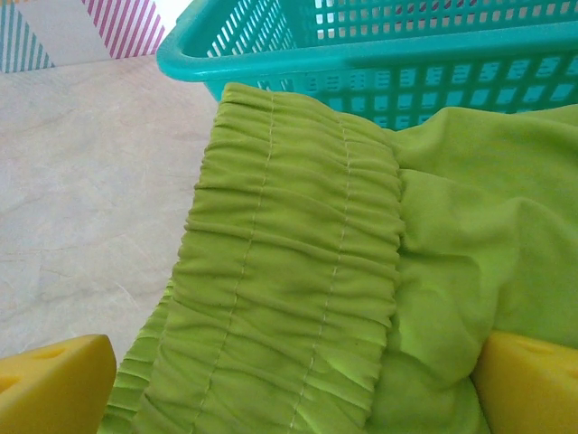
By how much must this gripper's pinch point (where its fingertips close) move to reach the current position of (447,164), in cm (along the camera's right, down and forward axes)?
(4.3, -5.0, 0.4)

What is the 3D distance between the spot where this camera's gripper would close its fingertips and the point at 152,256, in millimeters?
157

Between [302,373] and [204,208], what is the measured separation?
40 millimetres

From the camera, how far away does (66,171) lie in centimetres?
30.4

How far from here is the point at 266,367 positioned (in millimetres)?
71

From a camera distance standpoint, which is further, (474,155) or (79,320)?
(79,320)

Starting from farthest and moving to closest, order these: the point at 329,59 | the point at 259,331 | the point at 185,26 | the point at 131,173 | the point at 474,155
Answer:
1. the point at 131,173
2. the point at 185,26
3. the point at 329,59
4. the point at 474,155
5. the point at 259,331

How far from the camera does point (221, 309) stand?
7.4 centimetres

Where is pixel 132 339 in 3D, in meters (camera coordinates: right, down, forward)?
(-0.081, 0.064, 0.188)

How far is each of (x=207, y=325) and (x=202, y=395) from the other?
13 millimetres

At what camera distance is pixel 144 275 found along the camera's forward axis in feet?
0.705

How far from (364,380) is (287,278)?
2.5 cm

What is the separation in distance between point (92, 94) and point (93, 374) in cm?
39.9

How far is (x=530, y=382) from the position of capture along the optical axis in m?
0.071

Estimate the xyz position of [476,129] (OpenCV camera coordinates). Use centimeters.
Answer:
(5.3, -2.4, 9.7)

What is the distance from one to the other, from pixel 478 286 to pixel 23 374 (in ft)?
0.324

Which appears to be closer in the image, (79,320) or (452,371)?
(452,371)

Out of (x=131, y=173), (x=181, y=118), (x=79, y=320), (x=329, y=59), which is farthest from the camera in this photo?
(x=181, y=118)

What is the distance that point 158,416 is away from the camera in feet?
0.236

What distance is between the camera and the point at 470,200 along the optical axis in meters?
0.090

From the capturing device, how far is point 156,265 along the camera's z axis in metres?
0.219

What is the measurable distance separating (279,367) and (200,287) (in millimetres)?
23

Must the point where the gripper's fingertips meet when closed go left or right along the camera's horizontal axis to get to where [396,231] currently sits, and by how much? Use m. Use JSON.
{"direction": "right", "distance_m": 0.024}

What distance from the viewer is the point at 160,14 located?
0.409 m

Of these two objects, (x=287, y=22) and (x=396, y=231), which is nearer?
(x=396, y=231)

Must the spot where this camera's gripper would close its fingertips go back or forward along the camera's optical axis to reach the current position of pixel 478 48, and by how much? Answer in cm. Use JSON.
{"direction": "forward", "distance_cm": 2.1}

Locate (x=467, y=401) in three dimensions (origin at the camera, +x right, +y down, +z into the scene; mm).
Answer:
(42, 42, 81)
